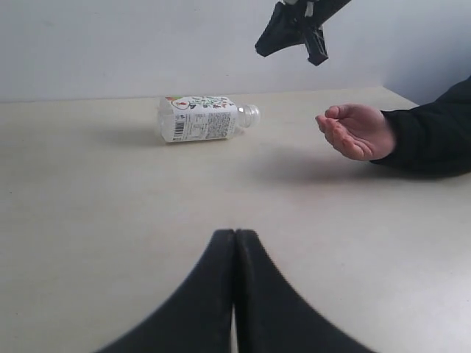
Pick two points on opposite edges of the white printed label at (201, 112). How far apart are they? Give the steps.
Physical size: about 6.9 cm
Edges: (201, 96), (203, 139)
Size in pixels = sqrt((203 - 201)^2 + (139 - 96)^2) = 43 px
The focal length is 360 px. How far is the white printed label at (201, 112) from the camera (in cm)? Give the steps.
Distance = focal length * physical size / size in pixels = 360 * 6.9 / 43 = 57.8 cm
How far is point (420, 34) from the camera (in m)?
0.98
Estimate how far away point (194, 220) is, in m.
0.42
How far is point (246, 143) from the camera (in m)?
0.61
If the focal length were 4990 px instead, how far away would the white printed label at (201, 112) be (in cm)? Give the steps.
Distance = focal length * physical size / size in pixels = 4990 * 6.9 / 43 = 800.7 cm
